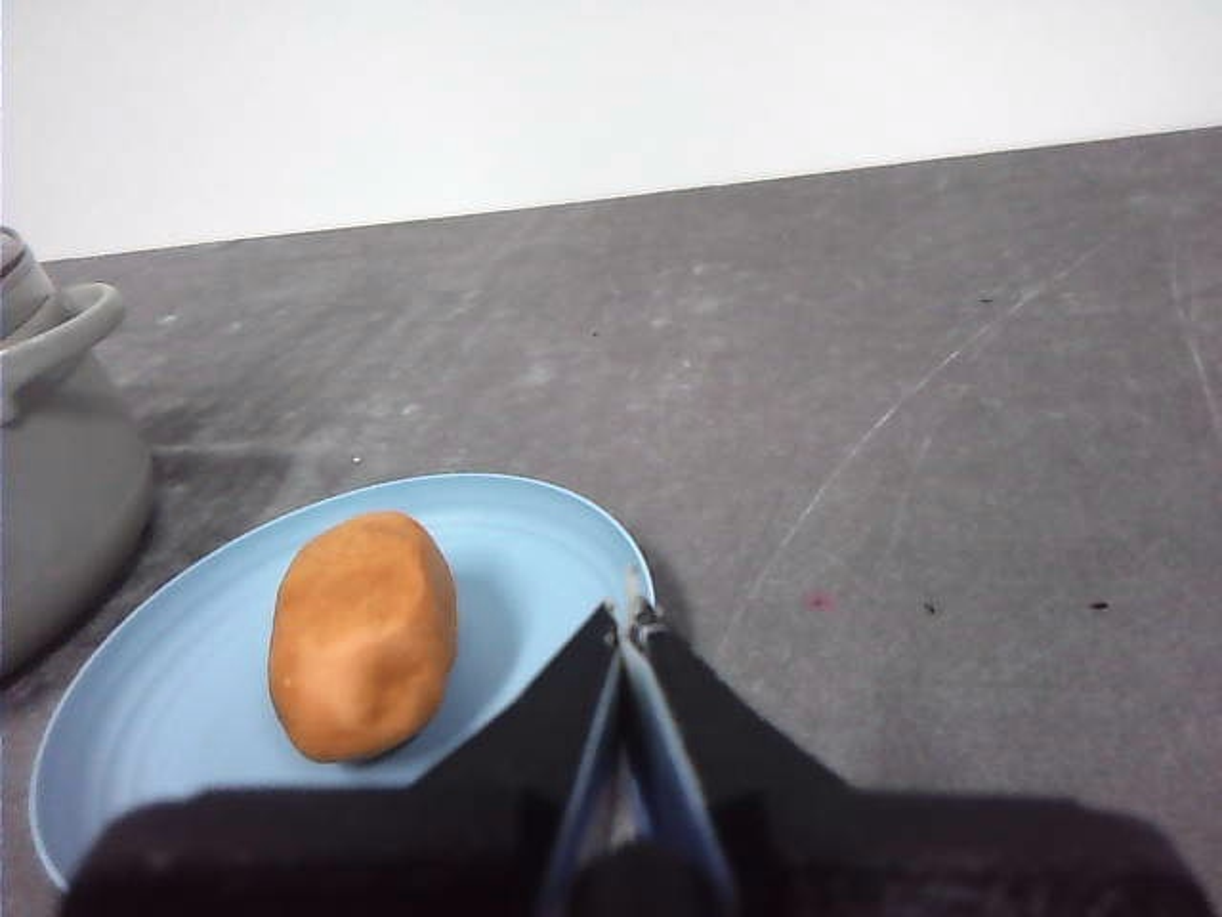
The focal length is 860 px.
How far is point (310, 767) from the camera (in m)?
0.270
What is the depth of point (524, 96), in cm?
74.1
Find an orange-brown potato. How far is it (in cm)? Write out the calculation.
Pixel: (367, 616)
Opposite edges: (272, 637), (455, 637)
Size in the image = 455 - 272 = 183 px
Physical size ≈ 5.3 cm
Distance from the camera = focal length × physical size / size in the image = 860 × 5.3 / 183 = 24.9 cm
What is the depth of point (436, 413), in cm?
47.5
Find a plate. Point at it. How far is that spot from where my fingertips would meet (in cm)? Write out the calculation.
Where the fingertips would meet: pixel (625, 622), depth ≈ 13.4 cm
Plate: pixel (167, 717), depth ≈ 29.8 cm
Ahead = object depth - fingertip depth = 29.8 - 13.4 = 16.4 cm
Right of the fingertips ≈ -15.8 cm
Down from the fingertips ≈ 6.4 cm
Distance = √(ahead² + right² + down²) = √(16.4² + (-15.8)² + 6.4²) = 23.7 cm
